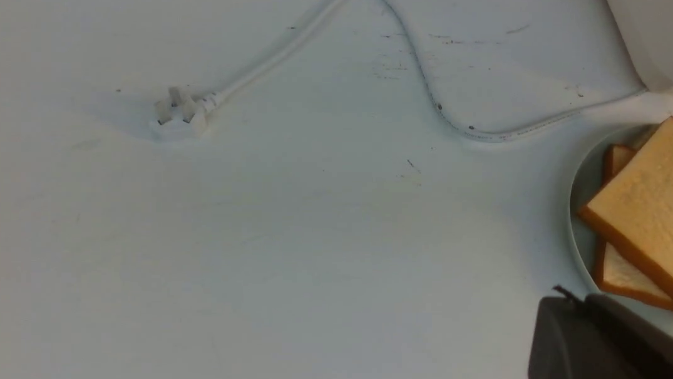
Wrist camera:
<question>How far apart are point column 172, row 364 and point column 631, row 34 in real space, point to point? No need to be exact.</question>
<answer>Approximately 43 cm</answer>
<question>Checking: how far is point column 631, row 34 from my camera right now? No need to be exact.</question>
<answer>Approximately 46 cm</answer>
<question>Work out how far point column 445, row 2 is from the camera's viewpoint. No need to be exact.</question>
<answer>Approximately 50 cm</answer>
